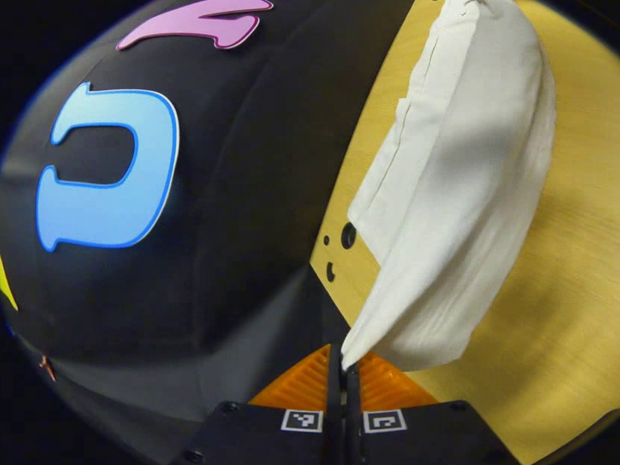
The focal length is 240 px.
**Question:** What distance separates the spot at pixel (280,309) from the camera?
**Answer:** about 653 millimetres

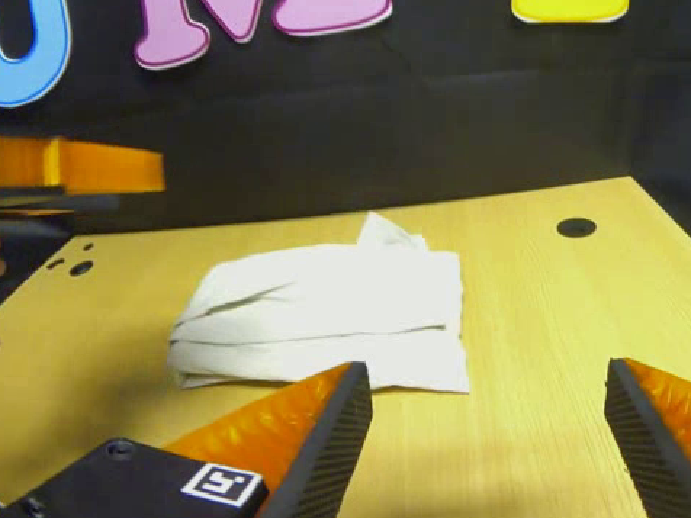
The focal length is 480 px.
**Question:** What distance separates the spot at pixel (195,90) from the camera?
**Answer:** about 607 millimetres

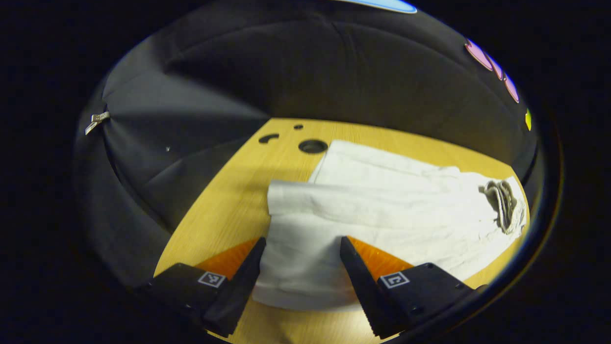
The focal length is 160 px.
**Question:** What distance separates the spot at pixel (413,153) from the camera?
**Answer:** about 279 millimetres

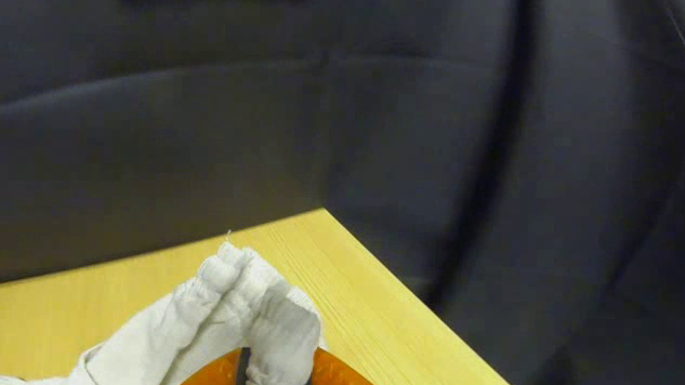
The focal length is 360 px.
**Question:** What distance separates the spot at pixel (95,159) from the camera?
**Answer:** about 221 millimetres

